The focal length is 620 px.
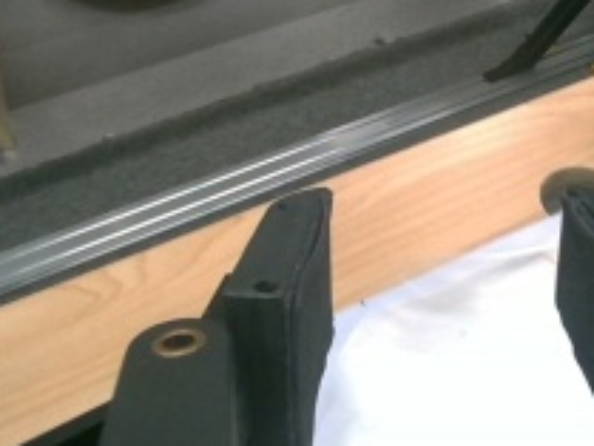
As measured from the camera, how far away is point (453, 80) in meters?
1.301

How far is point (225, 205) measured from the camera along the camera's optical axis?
3.803ft

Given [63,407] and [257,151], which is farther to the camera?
[257,151]

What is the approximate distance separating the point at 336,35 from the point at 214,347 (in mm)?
1461

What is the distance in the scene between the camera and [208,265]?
0.341m

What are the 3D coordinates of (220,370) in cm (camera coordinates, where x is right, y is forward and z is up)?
(-0.8, 6.6, -1.5)

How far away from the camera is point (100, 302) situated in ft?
1.104

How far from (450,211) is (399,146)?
865 millimetres

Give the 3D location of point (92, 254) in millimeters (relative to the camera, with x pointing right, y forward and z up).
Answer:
(-350, 1136, -53)

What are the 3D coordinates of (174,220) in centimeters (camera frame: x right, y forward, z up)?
(-21.5, 115.4, 0.6)

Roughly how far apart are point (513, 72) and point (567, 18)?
0.154 m

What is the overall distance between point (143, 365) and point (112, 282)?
0.944ft

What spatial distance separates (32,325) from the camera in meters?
0.333

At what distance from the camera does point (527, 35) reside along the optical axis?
53.65 inches

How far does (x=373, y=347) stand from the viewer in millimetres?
273

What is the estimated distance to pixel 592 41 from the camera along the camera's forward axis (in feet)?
4.299

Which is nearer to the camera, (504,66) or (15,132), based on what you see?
(504,66)

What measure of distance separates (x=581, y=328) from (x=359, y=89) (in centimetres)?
127.3

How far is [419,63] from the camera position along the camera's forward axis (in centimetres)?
135.1

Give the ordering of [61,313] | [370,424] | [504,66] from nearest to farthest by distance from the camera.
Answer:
[370,424] → [61,313] → [504,66]

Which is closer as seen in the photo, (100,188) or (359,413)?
(359,413)

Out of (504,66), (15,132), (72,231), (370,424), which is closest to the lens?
(370,424)
